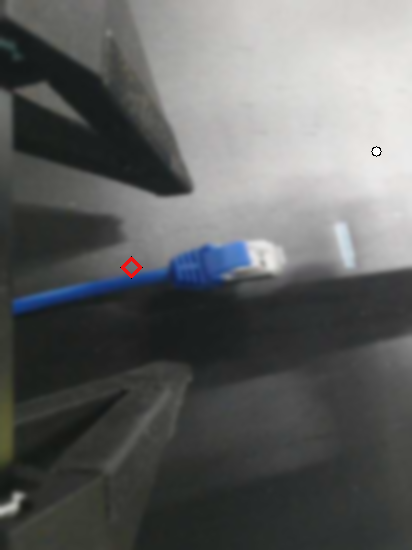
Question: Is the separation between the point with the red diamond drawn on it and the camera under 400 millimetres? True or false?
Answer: true

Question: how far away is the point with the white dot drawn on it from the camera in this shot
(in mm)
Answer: 227 millimetres

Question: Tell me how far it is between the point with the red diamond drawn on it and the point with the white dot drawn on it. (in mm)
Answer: 115 millimetres

